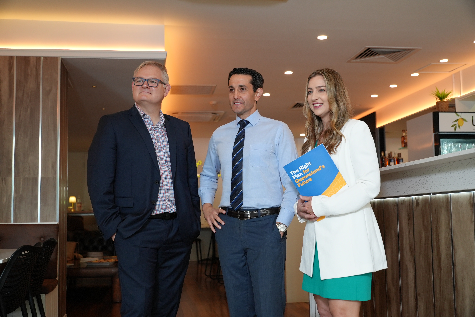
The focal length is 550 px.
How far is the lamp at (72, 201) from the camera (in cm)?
965.1
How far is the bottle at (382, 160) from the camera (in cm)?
878.5
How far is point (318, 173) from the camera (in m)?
2.53
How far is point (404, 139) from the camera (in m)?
8.72
